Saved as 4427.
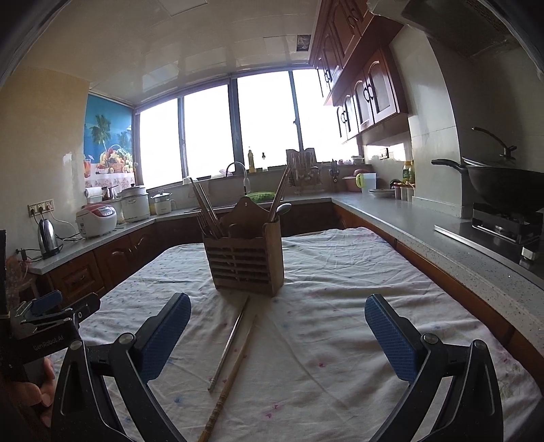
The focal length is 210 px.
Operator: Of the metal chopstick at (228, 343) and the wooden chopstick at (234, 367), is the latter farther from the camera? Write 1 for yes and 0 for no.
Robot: 0
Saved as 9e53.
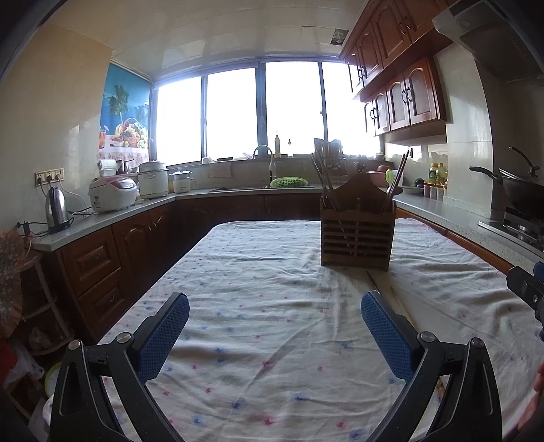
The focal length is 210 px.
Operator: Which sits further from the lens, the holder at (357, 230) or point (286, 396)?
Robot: My answer is the holder at (357, 230).
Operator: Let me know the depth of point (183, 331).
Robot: Approximately 9.2 in.
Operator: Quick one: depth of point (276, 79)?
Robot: Around 71.9 in.
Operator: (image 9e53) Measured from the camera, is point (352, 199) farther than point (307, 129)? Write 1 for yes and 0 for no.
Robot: 0
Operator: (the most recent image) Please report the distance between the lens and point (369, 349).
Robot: Around 7.7 in.
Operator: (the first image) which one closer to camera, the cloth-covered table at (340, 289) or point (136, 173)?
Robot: Should be the cloth-covered table at (340, 289).
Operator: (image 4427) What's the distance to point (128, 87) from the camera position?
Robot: Roughly 56.2 in from the viewpoint.
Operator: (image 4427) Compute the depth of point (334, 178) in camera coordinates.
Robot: Estimated at 68.3 in.
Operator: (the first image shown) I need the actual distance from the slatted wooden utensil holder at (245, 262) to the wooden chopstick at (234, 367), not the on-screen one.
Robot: 8.0 in or so.
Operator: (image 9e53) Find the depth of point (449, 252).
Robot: Roughly 16.1 in.
